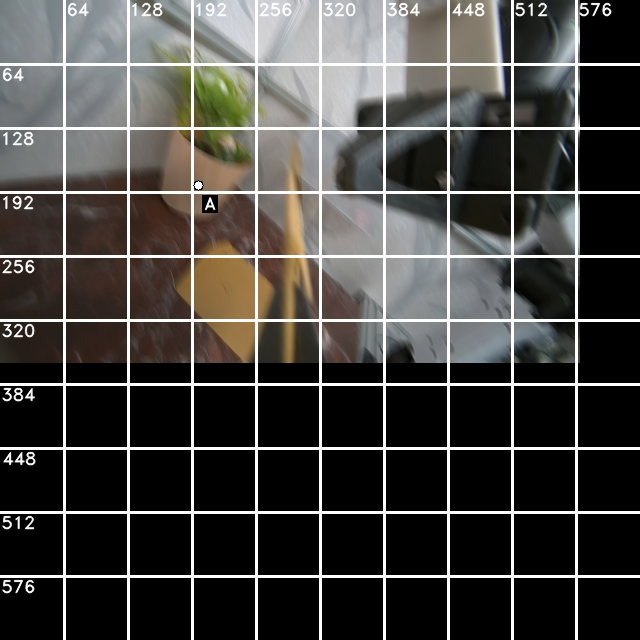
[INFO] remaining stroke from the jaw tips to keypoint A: 0.35 m
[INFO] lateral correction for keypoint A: left
